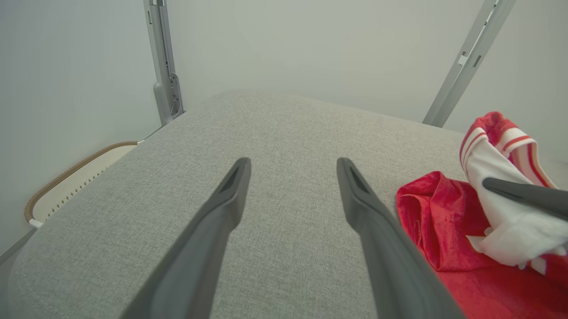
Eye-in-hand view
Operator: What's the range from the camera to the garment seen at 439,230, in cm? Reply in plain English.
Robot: The garment seen at 439,230 sits 19.5 cm from the camera.
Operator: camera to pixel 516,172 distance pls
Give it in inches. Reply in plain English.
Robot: The distance from the camera to pixel 516,172 is 6.6 in.
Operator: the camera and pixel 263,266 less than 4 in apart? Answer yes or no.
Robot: No.
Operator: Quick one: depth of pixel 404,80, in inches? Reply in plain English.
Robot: In this image, the depth of pixel 404,80 is roughly 27.2 in.
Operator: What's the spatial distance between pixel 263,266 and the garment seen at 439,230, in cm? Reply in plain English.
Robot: The estimated distance from the garment seen at 439,230 to pixel 263,266 is 16.3 cm.
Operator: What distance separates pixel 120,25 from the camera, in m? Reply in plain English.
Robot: The z-distance from the camera to pixel 120,25 is 0.539 m.
